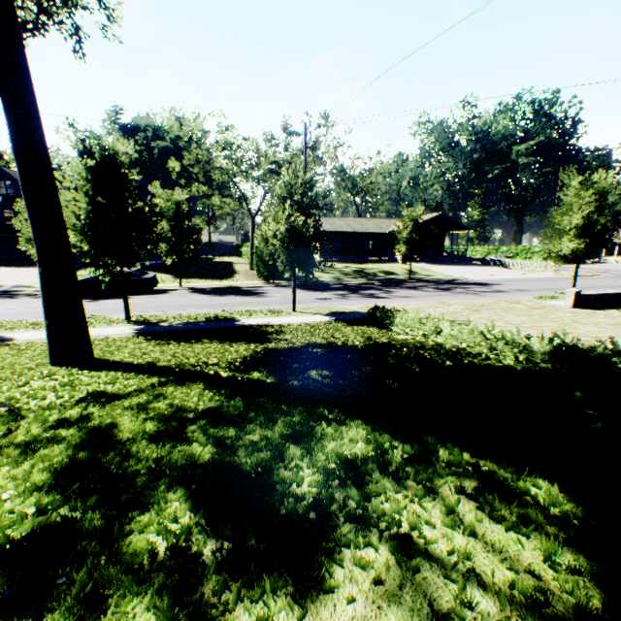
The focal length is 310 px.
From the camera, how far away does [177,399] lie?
4.29 metres

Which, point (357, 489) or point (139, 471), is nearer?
point (357, 489)

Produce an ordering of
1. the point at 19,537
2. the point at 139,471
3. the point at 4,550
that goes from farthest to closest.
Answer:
the point at 139,471
the point at 19,537
the point at 4,550

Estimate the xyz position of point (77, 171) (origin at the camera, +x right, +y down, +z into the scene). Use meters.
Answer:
(-8.68, -5.18, 11.55)

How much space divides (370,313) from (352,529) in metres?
10.7

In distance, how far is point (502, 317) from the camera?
12.9 meters

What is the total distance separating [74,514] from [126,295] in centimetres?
1204

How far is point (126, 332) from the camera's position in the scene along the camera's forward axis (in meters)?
11.2

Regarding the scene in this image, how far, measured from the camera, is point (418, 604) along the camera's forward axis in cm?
164

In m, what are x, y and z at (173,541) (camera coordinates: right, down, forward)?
(-0.89, 1.50, 2.01)

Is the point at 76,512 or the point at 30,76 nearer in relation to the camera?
the point at 76,512

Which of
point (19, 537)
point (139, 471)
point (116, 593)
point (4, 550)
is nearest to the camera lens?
point (116, 593)

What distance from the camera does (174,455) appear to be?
2918 mm

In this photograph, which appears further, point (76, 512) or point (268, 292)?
point (268, 292)

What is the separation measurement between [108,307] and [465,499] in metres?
18.4

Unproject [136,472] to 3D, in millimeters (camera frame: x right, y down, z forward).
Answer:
(-1533, 1422, 2732)

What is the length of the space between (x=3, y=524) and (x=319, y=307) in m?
13.9

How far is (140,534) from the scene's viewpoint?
2.11 metres

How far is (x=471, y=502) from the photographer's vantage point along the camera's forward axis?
7.61 feet

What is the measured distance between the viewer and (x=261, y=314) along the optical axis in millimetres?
13969

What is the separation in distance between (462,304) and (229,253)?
6293 centimetres

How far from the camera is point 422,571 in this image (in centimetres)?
180

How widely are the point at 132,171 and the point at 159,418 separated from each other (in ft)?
39.4
